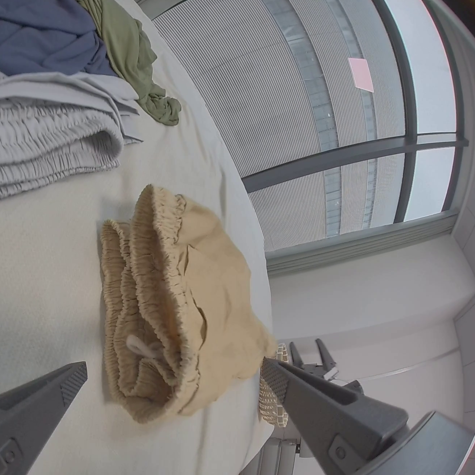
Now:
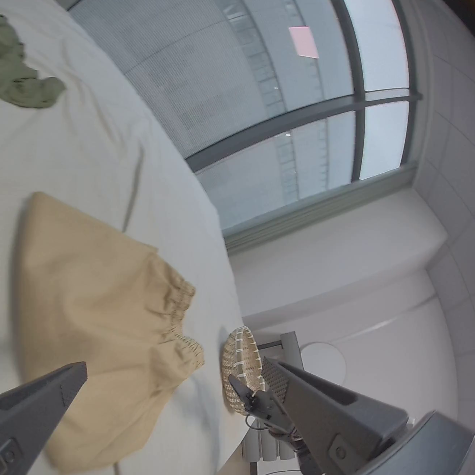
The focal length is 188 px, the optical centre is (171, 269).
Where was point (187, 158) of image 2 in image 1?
[243, 179]
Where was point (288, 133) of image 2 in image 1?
[339, 167]
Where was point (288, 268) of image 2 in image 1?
[321, 299]
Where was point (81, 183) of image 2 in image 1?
[197, 197]
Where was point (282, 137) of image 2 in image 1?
[332, 169]
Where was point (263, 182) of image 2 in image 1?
[309, 212]
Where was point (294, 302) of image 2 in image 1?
[322, 334]
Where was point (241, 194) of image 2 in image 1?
[286, 220]
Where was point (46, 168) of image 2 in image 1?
[179, 179]
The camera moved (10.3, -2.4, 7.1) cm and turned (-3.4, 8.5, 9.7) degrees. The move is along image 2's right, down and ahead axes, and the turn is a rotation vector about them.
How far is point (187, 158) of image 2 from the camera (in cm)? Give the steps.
Match in image 1: (243, 179)
Lens distortion: too large to triangulate
Depth ≈ 139.9 cm
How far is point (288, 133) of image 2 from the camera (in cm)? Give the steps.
Match in image 1: (339, 167)
Lens distortion: too large to triangulate
Depth ≈ 111.5 cm
